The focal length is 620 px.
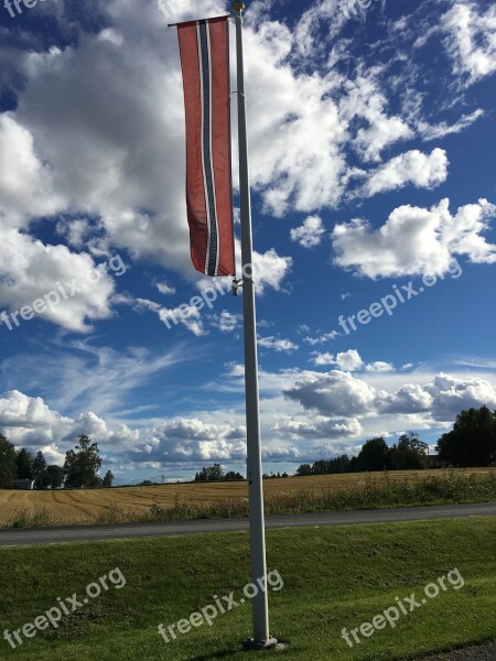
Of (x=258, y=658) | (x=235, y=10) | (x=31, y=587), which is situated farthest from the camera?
(x=31, y=587)

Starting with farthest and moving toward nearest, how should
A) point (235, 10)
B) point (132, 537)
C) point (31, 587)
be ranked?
point (132, 537) → point (31, 587) → point (235, 10)

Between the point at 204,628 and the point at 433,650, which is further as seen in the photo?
the point at 204,628

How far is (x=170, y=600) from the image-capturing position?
11.9 metres

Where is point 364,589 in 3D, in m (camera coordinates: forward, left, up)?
(12.65, -2.36, -5.26)

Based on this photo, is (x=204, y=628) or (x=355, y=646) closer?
(x=355, y=646)

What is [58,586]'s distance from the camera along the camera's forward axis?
40.3ft

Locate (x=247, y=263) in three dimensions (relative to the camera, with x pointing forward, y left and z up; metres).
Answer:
(9.05, 0.01, 0.97)

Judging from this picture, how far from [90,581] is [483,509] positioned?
59.0 feet

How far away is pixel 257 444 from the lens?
27.7 feet

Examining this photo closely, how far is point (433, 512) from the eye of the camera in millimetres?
24344

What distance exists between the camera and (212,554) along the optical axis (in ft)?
46.7

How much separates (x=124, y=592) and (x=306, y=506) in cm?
1742

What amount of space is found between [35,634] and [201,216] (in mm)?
7609

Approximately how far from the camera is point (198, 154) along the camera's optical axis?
8938mm

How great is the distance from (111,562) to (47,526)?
12.8 metres

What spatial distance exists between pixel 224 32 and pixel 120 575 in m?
10.3

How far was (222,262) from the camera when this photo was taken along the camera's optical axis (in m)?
8.84

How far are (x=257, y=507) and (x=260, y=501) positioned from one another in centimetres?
9

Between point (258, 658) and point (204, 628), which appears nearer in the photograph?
point (258, 658)

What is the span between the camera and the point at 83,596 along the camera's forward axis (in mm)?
11977

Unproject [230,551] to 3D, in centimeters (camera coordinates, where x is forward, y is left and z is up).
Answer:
(1449, 40, -513)

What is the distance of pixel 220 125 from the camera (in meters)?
9.03
